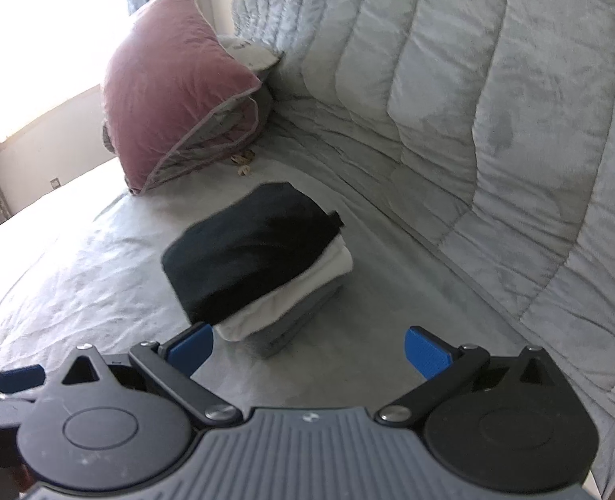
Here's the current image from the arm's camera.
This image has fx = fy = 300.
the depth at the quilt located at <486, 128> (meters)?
The camera is 0.247 meters from the quilt located at <486, 128>.
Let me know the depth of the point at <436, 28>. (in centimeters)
27.0 centimeters from the camera.
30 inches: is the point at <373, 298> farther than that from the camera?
no
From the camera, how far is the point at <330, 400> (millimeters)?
Close to 261 millimeters.
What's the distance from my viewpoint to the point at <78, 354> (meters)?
Maybe 0.068 meters.
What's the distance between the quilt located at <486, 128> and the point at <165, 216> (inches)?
Best guess: 24.0 inches.
